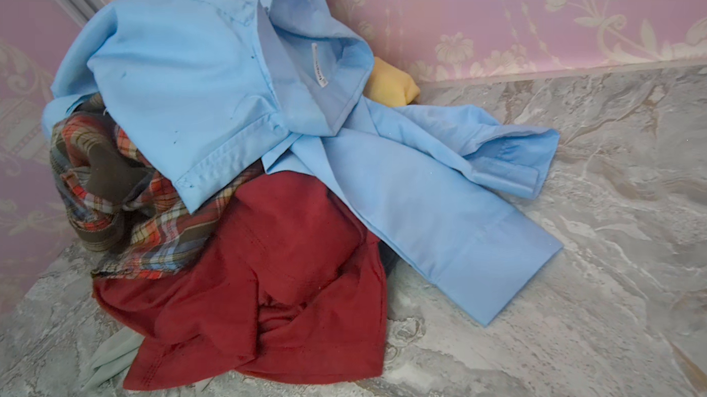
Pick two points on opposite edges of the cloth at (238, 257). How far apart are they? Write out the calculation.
Real span ≈ 15.3 cm
Edge pixels: (236, 195), (242, 372)
Span in the image = √((242 - 236)² + (372 - 195)²) = 177 px
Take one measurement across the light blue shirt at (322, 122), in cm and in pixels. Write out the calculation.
Real span ≈ 45.1 cm
Edge pixels: (106, 6), (559, 249)
Span in the image = √((559 - 106)² + (249 - 6)²) = 514 px
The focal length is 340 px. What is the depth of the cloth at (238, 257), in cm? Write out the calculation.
Distance from the camera = focal length · real span / span in the image = 340 · 15.3 / 177 = 29.4 cm
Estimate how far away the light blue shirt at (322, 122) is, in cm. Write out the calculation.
Distance from the camera = focal length · real span / span in the image = 340 · 45.1 / 514 = 29.8 cm
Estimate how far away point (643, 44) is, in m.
0.371
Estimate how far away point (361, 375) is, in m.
0.279
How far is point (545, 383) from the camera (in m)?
0.238
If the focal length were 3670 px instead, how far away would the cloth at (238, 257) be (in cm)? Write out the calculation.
Distance from the camera = focal length · real span / span in the image = 3670 · 15.3 / 177 = 317.2 cm
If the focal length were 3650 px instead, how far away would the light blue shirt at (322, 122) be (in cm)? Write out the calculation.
Distance from the camera = focal length · real span / span in the image = 3650 · 45.1 / 514 = 320.3 cm
